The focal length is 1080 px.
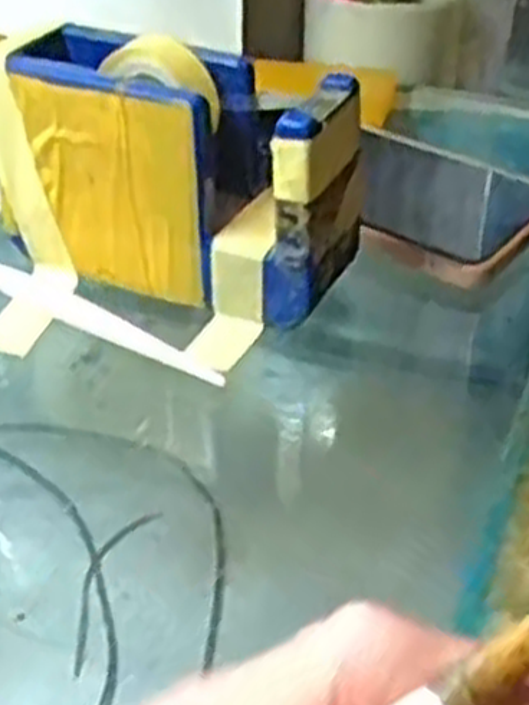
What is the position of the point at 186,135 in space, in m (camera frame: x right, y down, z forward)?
(-0.026, -0.072, 0.369)

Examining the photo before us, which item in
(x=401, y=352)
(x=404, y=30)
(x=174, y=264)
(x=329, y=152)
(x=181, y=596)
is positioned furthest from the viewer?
(x=401, y=352)

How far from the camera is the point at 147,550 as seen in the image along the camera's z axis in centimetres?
53.4

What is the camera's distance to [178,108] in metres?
0.364

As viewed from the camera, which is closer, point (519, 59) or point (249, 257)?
point (249, 257)

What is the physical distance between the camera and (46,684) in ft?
1.544

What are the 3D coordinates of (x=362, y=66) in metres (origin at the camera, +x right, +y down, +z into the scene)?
(0.052, -0.150, 0.587)

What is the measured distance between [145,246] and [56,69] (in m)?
0.067

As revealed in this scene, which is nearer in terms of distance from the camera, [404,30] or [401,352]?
[404,30]

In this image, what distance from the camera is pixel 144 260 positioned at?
1.335 ft

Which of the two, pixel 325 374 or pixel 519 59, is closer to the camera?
pixel 519 59

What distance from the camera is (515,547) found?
0.312 meters

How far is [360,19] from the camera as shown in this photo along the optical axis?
1.882ft

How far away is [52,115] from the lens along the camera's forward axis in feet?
1.275

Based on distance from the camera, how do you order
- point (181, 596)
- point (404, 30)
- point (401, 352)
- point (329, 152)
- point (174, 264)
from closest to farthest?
1. point (329, 152)
2. point (174, 264)
3. point (181, 596)
4. point (404, 30)
5. point (401, 352)

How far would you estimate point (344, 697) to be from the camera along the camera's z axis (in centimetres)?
18.6

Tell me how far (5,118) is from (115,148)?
4.6 cm

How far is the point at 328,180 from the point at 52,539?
27.4 centimetres

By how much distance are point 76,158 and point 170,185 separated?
0.038 metres

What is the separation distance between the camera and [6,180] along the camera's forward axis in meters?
0.415

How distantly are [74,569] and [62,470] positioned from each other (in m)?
0.074

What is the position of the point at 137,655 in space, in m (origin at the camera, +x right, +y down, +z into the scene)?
(-0.058, 0.138, 0.481)

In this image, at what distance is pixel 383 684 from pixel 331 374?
480mm
